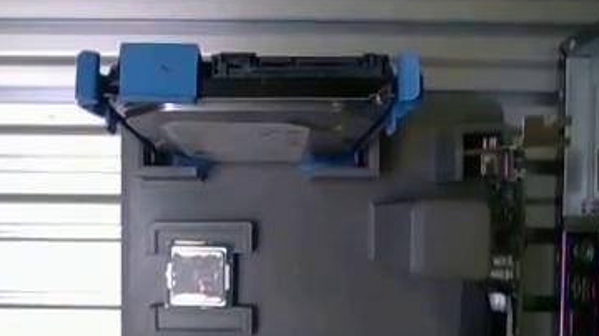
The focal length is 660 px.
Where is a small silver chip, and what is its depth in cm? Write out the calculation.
Position in the image: (200, 266)
Opposite edges: (165, 274), (230, 274)
Size in pixels = 230 - 165 = 65 px
Real size ~ 3.5 cm
Distance = focal length * real size / size in pixels = 660 * 3.5 / 65 = 35.5 cm
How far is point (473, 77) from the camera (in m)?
0.377
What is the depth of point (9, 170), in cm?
37.9
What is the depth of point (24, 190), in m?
0.379
